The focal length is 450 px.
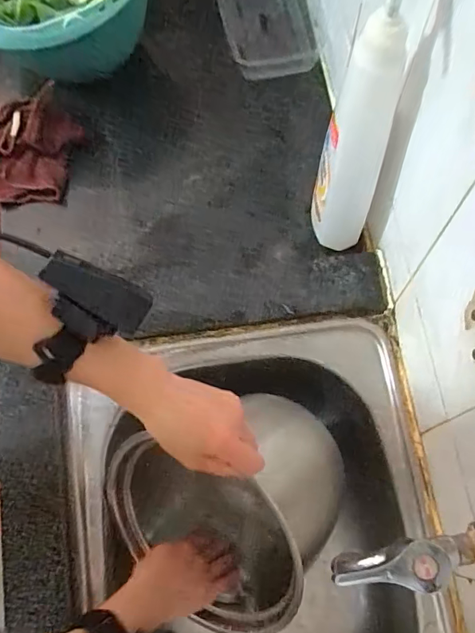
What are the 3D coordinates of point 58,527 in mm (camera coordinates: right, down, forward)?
(-185, 222, 442)

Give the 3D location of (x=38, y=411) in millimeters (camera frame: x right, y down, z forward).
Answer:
(-217, 109, 494)

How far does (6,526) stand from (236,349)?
0.31 metres

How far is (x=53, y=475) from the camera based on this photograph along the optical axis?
464 millimetres

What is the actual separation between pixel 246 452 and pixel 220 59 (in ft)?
1.94

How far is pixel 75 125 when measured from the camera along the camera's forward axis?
26.14 inches

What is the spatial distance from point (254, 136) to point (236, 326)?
0.949 feet

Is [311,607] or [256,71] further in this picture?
[256,71]

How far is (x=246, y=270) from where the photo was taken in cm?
57.2

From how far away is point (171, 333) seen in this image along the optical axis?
535 mm

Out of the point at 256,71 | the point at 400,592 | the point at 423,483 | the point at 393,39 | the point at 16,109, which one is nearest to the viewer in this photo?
the point at 393,39

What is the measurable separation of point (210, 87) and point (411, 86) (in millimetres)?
344

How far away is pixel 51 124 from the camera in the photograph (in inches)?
25.64

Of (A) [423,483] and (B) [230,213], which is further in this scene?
(B) [230,213]

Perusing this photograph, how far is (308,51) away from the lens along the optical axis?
69.1cm

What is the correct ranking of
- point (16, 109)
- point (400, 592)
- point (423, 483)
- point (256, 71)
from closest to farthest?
point (423, 483)
point (400, 592)
point (16, 109)
point (256, 71)

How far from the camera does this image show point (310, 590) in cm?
55.8

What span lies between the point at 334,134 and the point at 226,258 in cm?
18.2

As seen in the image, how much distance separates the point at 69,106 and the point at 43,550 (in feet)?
1.83

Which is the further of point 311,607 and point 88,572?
point 311,607

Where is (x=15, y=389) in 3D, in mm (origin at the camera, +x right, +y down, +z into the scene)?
(-240, 85, 498)

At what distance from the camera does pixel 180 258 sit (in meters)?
0.59

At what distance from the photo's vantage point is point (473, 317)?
35.0 cm
